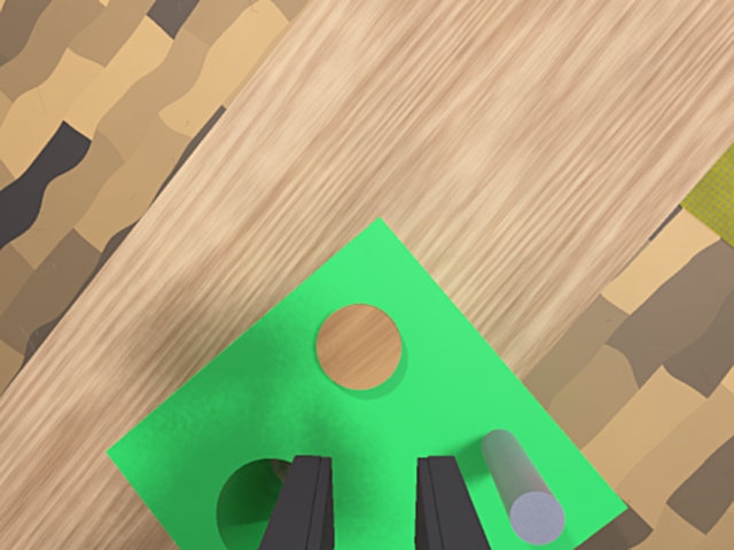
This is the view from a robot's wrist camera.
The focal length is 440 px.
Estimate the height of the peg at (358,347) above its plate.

0.6cm

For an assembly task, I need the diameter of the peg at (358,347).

3.3cm

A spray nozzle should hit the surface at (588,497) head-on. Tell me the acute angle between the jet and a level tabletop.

90 deg

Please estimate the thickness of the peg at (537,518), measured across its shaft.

1.5cm

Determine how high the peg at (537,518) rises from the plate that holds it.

5.0cm

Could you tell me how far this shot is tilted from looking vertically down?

6 deg

